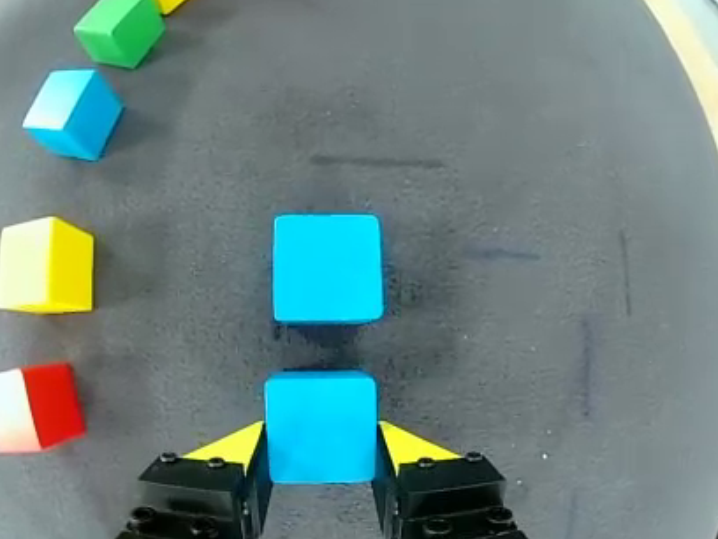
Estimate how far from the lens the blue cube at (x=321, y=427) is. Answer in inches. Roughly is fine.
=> 4
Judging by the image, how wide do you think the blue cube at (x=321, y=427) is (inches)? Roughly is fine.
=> 1
